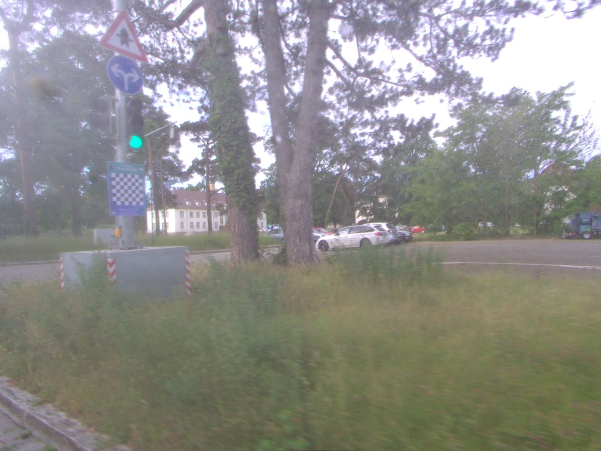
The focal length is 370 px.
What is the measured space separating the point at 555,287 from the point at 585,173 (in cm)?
2079

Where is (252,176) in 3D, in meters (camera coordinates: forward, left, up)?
(9.05, 1.17, 1.13)

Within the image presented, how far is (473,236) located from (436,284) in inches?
888

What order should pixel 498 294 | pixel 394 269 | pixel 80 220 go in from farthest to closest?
pixel 80 220 → pixel 394 269 → pixel 498 294

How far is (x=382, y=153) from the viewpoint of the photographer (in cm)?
1471

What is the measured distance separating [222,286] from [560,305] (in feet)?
14.9

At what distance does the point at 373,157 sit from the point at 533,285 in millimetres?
9400

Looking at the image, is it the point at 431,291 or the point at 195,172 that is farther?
the point at 195,172

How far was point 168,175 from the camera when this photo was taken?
248ft

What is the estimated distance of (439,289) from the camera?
6.23 meters

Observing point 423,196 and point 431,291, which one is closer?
point 431,291

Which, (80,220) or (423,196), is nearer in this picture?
(423,196)

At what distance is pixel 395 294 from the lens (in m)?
5.65

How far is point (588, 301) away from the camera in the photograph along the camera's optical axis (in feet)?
15.0

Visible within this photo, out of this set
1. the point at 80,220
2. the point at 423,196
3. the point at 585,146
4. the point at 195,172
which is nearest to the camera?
the point at 585,146

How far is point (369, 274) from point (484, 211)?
24091 mm

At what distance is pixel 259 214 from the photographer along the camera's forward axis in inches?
357

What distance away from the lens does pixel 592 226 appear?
24.3 metres

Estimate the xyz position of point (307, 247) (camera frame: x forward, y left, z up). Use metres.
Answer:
(9.05, -0.17, -0.53)

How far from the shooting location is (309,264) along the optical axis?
349 inches

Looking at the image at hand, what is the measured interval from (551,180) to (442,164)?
6692mm

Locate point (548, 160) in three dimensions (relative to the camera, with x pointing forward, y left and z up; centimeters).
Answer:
(2268, -1571, 396)

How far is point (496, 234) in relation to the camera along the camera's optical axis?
26.5m
